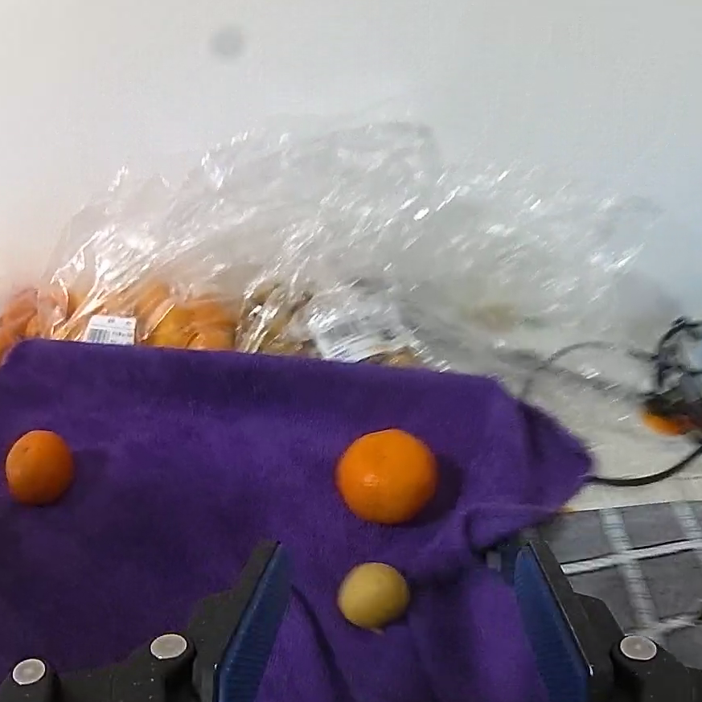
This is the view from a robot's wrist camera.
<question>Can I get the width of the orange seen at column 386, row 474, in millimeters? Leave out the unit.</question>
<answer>42</answer>
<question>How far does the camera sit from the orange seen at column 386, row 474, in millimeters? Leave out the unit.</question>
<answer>203</answer>
